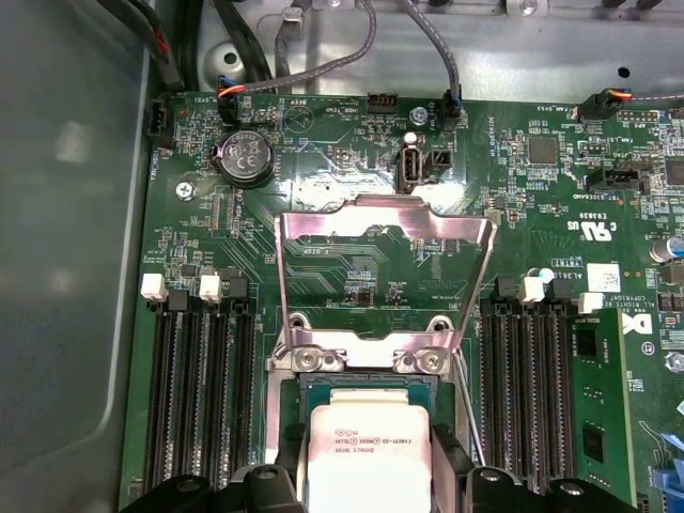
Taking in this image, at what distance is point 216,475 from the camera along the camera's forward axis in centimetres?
15.3

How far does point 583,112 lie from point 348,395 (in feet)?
0.497

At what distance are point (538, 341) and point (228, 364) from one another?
4.62 inches

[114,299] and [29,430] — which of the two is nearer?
[29,430]

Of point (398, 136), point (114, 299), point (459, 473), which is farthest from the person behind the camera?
point (398, 136)

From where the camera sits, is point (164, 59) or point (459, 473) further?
point (164, 59)

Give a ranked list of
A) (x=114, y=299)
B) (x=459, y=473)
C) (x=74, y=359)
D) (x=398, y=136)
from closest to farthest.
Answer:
(x=459, y=473)
(x=74, y=359)
(x=114, y=299)
(x=398, y=136)

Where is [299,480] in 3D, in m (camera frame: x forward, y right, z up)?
(0.114, -0.011, -0.059)

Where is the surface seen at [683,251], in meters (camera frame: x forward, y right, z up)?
(0.163, 0.134, 0.004)

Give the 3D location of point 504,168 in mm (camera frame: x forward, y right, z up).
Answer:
(175, 68, 39)

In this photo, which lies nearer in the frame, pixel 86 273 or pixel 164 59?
pixel 86 273

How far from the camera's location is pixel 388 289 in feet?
0.547

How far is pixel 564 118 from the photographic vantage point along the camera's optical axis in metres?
0.179

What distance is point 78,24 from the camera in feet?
0.422

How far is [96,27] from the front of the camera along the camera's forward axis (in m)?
0.137

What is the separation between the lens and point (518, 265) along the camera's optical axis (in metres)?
0.169

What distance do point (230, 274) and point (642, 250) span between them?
0.547 ft

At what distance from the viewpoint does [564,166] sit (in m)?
0.176

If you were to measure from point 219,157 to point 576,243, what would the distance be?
0.484ft

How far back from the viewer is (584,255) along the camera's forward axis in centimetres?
17.0

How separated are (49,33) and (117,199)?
0.182 ft

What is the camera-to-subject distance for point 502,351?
0.160 m

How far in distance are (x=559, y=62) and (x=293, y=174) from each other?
138 mm
